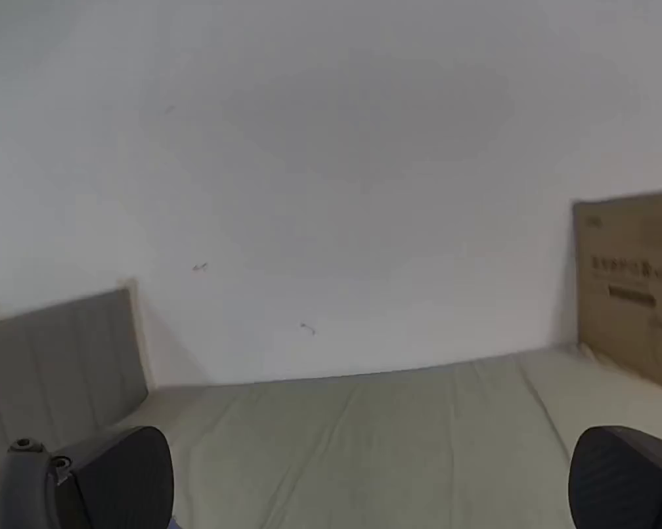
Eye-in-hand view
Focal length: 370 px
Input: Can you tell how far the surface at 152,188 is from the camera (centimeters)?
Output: 117.0
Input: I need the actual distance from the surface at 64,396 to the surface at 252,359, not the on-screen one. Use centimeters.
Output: 59.7
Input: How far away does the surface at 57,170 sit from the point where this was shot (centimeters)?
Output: 118.9
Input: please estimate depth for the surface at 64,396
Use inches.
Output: 29.2
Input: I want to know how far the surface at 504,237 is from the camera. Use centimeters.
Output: 110.7
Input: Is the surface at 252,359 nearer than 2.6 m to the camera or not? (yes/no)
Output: Yes
